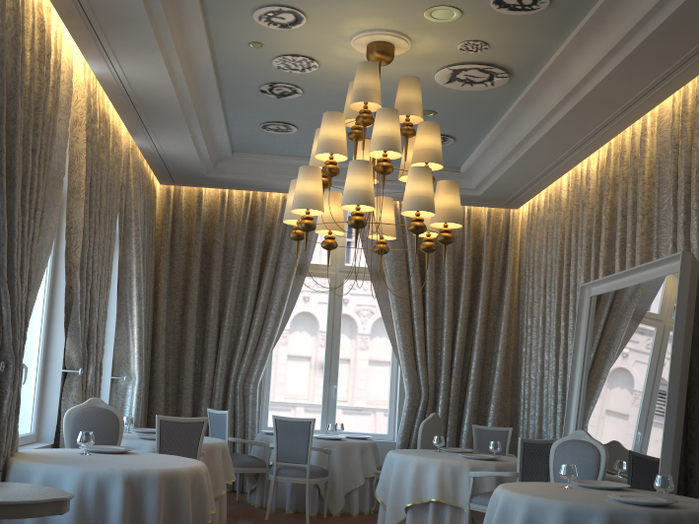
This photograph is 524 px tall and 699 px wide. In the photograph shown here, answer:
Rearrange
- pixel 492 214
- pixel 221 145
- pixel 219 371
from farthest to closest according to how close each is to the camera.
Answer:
pixel 492 214
pixel 219 371
pixel 221 145

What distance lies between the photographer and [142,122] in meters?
9.09

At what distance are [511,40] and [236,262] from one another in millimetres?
5717

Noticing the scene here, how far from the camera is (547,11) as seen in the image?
21.7ft

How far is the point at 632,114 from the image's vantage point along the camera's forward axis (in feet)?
26.4

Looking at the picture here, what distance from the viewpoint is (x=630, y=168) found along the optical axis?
335 inches

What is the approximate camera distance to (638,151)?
27.9 ft

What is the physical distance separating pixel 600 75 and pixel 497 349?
543 centimetres

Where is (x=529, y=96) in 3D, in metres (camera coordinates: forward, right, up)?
(8.31, 1.68, 1.55)

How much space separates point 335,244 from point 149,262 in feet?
14.5

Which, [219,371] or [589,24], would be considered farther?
[219,371]

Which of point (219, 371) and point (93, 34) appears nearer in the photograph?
point (93, 34)

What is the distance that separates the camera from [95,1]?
244 inches

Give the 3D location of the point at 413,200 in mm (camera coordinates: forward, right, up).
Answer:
(6510, 471, 455)

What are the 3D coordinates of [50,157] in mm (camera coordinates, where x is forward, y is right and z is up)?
(6759, -2337, 822)

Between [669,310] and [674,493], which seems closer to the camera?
[674,493]

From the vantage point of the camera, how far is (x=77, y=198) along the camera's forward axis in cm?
773

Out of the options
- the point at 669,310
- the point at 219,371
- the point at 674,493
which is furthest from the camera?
the point at 219,371

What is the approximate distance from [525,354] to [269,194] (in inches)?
161

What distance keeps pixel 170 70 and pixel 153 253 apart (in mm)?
4349

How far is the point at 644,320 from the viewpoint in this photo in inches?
291

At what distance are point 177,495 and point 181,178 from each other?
6394mm

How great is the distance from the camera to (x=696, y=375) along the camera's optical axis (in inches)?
271
